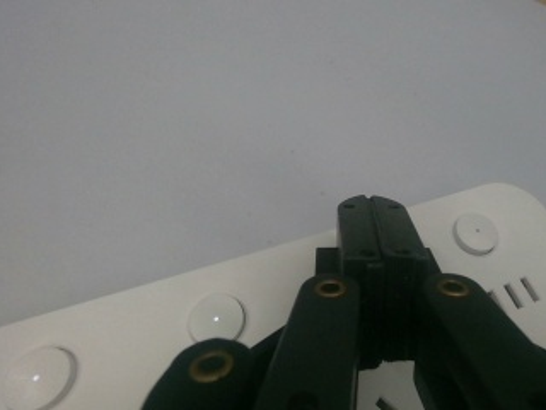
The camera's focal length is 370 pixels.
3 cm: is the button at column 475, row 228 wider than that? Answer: no
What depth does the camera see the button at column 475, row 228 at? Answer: 12.1 cm
